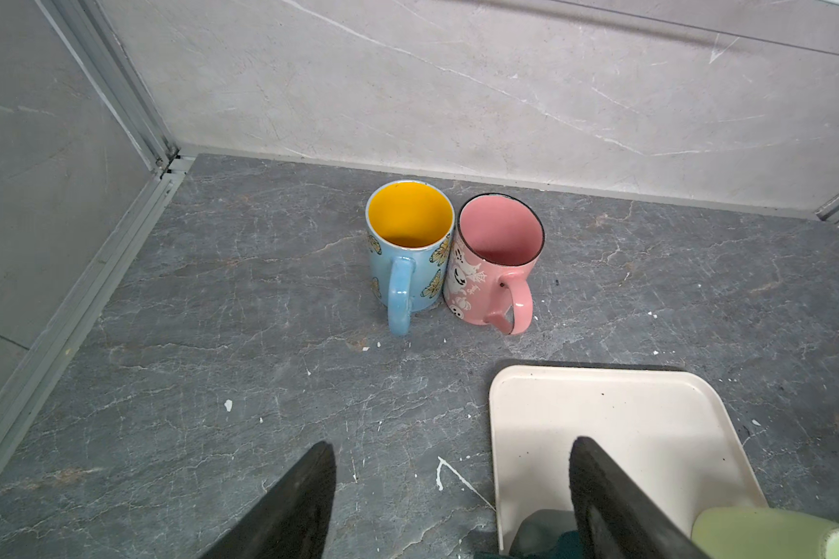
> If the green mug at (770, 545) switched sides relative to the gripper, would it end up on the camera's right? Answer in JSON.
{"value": "no"}
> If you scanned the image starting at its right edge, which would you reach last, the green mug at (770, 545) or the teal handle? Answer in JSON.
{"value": "the teal handle"}
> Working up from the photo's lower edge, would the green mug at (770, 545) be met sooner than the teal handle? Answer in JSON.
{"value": "yes"}
